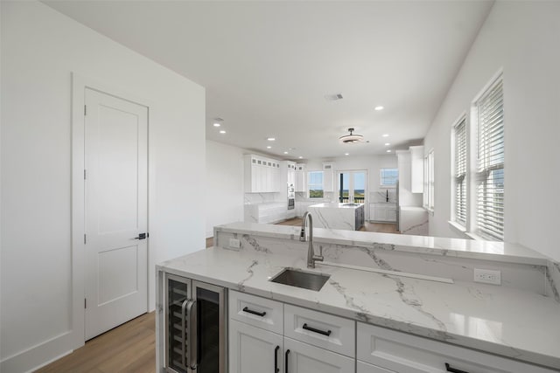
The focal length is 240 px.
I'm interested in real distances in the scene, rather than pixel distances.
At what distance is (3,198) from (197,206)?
177cm

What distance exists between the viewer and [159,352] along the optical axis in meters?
1.60

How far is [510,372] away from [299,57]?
8.90ft

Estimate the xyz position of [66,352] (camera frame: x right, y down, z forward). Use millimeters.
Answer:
(-1741, 1358, 1927)

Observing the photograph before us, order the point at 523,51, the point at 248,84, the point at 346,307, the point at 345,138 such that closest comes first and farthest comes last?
1. the point at 346,307
2. the point at 523,51
3. the point at 248,84
4. the point at 345,138

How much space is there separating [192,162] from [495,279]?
121 inches

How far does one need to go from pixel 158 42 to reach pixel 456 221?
4077 mm

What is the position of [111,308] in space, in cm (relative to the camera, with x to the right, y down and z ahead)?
(-162, 118, 227)

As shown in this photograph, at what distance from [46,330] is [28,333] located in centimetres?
11

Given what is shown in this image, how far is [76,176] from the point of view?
1.99 m

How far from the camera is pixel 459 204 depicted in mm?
3016

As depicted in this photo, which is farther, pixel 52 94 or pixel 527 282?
pixel 52 94

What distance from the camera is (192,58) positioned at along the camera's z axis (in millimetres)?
2559

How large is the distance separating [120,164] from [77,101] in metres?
0.61

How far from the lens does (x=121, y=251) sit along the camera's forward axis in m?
2.34

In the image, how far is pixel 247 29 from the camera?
2.09 meters

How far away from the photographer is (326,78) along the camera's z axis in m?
2.99

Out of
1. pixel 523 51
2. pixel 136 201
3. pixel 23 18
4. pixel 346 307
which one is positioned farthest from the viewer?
pixel 136 201

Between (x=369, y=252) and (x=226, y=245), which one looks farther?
(x=226, y=245)

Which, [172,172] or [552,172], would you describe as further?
[172,172]

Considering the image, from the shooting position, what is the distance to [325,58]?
2533mm

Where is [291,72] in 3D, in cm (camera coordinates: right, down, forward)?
(14, -138, 286)

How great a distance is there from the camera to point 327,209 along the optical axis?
6.36 meters
